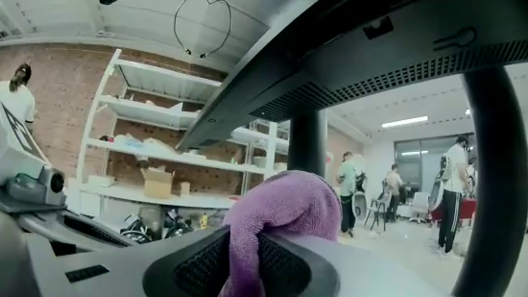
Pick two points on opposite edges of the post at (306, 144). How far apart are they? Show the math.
Actual span ~ 4.6 cm
Opposite edges: (289, 144), (324, 144)
Span in the image = 324 - 289 = 35 px
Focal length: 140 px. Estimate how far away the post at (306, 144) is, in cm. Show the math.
Depth = focal length * actual span / span in the image = 140 * 4.6 / 35 = 18.4 cm
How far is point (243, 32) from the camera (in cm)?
172.7
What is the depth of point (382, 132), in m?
3.816
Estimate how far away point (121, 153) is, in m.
1.551
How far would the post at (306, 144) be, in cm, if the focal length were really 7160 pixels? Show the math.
Depth = focal length * actual span / span in the image = 7160 * 4.6 / 35 = 941.0 cm
